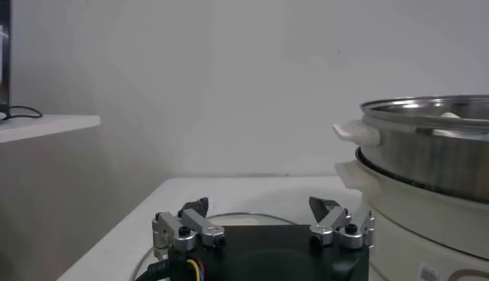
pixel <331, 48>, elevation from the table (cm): 33
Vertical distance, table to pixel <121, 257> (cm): 0
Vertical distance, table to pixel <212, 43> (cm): 36
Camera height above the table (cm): 27
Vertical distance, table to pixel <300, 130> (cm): 13
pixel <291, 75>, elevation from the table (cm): 27
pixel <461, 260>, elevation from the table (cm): 9
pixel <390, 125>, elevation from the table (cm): 21
